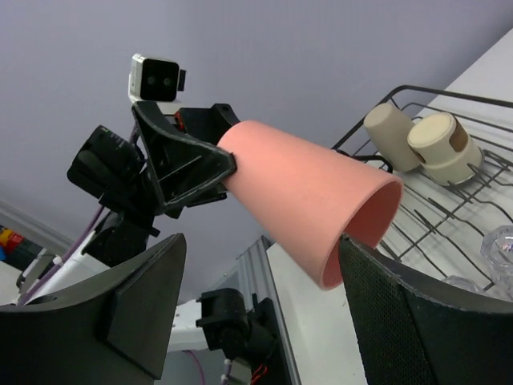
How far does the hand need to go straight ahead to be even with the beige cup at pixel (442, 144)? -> 9.3 inches.
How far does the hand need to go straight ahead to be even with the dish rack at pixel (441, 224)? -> 7.1 inches.
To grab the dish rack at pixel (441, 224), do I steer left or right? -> Right.
